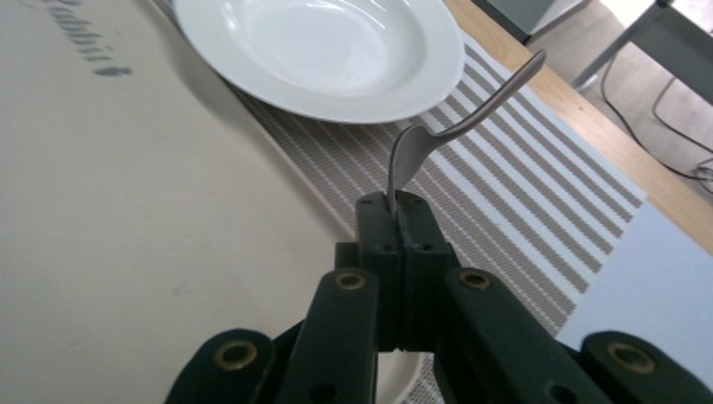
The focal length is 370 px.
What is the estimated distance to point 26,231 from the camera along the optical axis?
6.83 inches

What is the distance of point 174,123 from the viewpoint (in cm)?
22.1

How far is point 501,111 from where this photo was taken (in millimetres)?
311

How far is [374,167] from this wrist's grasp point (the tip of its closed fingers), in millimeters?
137

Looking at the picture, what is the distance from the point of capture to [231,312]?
0.18m

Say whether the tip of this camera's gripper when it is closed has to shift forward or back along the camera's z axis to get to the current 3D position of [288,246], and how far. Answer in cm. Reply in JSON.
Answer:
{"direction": "forward", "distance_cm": 9.1}

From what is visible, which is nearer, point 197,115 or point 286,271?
point 286,271

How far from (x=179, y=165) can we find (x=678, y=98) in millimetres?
2498

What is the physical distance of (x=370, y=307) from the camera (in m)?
0.07

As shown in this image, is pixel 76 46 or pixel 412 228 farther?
pixel 76 46

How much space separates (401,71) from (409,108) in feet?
0.18

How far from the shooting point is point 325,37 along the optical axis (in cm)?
28.4

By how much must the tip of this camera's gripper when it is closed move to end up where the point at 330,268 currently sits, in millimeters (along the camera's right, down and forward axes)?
(-23, 30, 90)

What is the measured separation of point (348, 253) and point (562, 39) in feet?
7.36

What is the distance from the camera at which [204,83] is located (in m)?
0.24

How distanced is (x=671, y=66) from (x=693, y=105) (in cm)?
100.6

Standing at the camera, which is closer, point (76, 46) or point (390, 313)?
point (390, 313)

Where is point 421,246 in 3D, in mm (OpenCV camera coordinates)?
(15, 10, 84)

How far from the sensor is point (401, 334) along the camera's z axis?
0.270 feet

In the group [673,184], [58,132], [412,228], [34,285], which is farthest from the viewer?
[673,184]

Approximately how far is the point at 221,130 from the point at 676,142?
2.18 meters

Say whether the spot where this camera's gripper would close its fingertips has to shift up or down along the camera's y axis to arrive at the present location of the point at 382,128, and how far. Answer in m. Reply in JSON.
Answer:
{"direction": "up", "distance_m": 0.059}

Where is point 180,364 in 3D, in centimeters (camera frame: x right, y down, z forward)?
(-7.9, 7.4, 16.4)

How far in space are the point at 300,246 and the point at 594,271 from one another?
0.21 metres

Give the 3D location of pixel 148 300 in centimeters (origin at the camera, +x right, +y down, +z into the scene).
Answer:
(-9.9, 4.7, 17.3)

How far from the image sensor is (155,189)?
199mm

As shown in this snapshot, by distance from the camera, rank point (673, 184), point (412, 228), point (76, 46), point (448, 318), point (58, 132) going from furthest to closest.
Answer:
point (673, 184)
point (76, 46)
point (58, 132)
point (412, 228)
point (448, 318)
